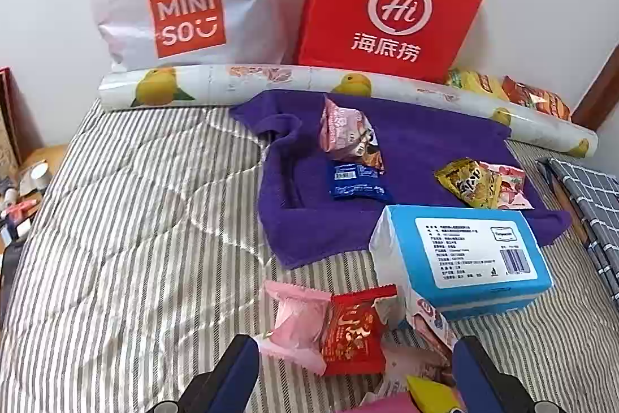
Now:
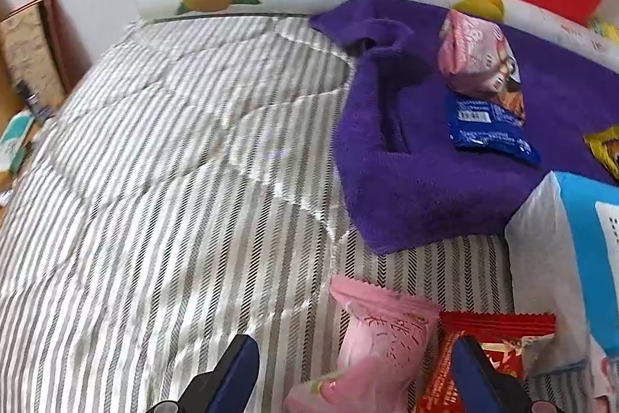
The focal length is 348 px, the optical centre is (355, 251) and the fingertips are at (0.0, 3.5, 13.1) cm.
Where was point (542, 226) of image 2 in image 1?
[385, 239]
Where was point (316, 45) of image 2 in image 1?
[236, 132]
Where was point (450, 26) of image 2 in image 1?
[326, 115]
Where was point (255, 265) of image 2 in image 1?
[219, 283]
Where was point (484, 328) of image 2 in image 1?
[357, 299]
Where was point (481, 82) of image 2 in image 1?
[348, 151]
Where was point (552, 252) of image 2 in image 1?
[391, 252]
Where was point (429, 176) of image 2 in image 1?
[317, 220]
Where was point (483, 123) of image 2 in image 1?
[351, 179]
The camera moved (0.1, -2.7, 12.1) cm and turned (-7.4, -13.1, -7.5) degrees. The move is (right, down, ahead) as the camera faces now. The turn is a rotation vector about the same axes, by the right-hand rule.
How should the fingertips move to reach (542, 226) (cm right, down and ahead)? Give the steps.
Match in image 1: (385, 239)
Lens distortion: too large to triangulate
Depth ≈ 15.0 cm
Right of the camera ≈ 9.0 cm
Down from the camera ≈ -1.2 cm
From the fingertips = (right, down, depth) - fingertips = (9.0, -1.2, 15.0) - (0.0, 3.5, 13.1) = (9.0, -4.7, 1.9) cm
Would the fingertips close on that exact spot? no
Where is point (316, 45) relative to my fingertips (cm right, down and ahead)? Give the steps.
Match in image 1: (236, 132)
Lens distortion: too large to triangulate
Depth ≈ 25.6 cm
Right of the camera ≈ -3.3 cm
Down from the camera ≈ -17.4 cm
From the fingertips = (right, down, depth) - fingertips = (-3.3, -17.4, 25.6) - (0.0, 3.5, 13.1) = (-3.3, -20.9, 12.5) cm
Would the fingertips close on that exact spot? no
